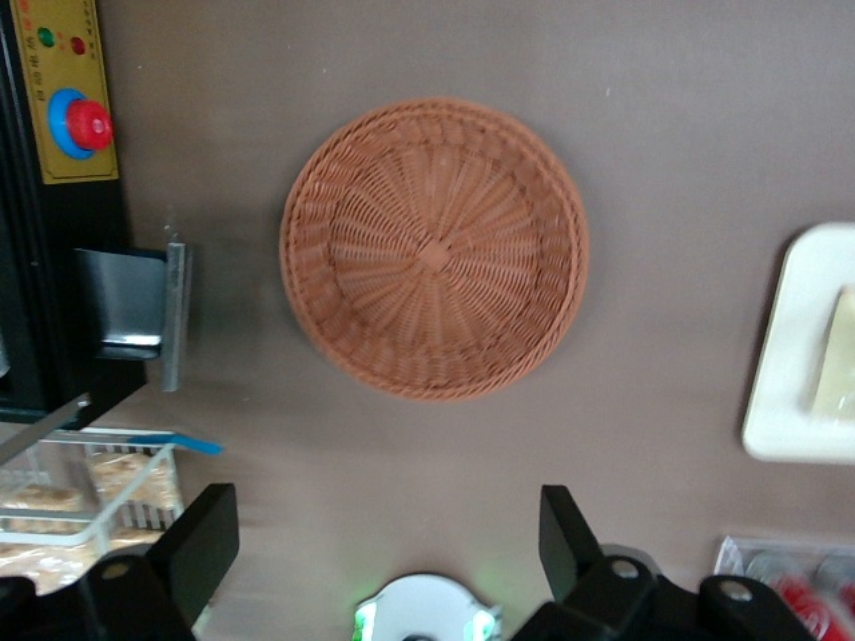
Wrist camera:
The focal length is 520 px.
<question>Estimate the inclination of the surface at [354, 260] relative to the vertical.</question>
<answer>approx. 89 deg</answer>
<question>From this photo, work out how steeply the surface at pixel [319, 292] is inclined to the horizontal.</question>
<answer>approx. 61 deg</answer>
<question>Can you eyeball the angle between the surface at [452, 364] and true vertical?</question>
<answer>approx. 39 deg</answer>
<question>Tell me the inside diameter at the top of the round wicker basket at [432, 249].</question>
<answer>approx. 10.8 inches</answer>
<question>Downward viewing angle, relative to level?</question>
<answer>approx. 69 deg</answer>
